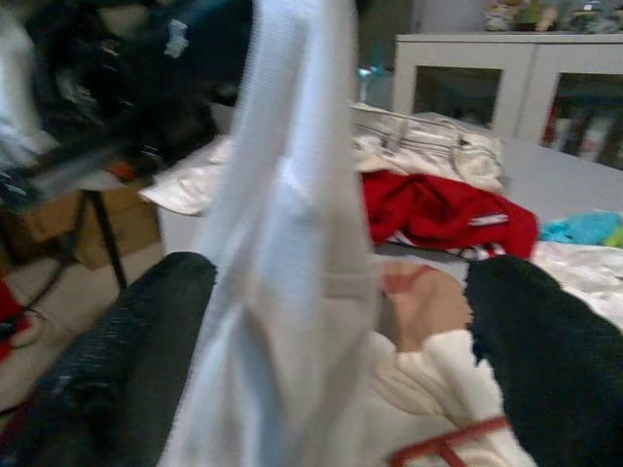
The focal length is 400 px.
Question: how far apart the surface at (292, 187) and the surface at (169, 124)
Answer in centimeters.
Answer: Close to 6 cm.

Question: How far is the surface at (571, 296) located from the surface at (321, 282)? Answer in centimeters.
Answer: Somewhere around 6 cm.

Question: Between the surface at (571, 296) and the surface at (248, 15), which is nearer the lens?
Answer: the surface at (571, 296)

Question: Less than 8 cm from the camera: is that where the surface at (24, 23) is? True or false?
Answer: false

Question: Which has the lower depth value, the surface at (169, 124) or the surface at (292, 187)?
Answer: The surface at (292, 187) is the nearer one.

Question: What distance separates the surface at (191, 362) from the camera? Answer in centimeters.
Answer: The depth is 8 cm.

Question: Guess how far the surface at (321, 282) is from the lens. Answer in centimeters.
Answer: Depth: 11 cm.

